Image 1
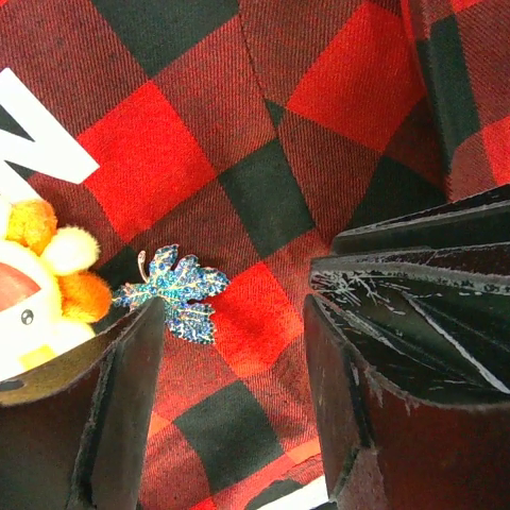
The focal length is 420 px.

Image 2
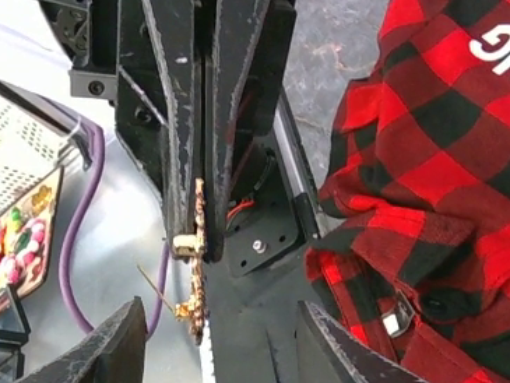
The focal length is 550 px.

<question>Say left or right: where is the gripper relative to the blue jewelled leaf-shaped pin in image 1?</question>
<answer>right</answer>
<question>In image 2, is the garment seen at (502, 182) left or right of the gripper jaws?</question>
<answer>right</answer>
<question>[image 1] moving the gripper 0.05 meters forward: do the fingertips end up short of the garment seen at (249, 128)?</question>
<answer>Nope.</answer>
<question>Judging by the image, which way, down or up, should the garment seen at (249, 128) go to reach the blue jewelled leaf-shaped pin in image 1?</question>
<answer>down</answer>
